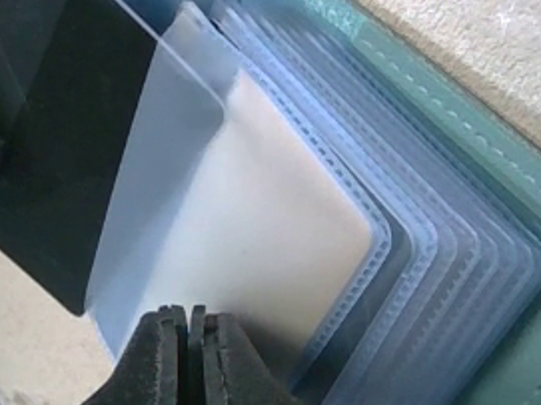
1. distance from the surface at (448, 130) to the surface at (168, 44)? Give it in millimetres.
50
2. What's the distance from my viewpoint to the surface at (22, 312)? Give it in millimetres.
266
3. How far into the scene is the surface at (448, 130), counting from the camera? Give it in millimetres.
131
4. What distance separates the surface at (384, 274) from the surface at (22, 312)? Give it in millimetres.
173
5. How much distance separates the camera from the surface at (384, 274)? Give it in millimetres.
122
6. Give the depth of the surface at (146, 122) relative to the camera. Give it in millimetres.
156
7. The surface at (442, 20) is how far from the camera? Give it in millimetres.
129
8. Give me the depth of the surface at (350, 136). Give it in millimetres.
126
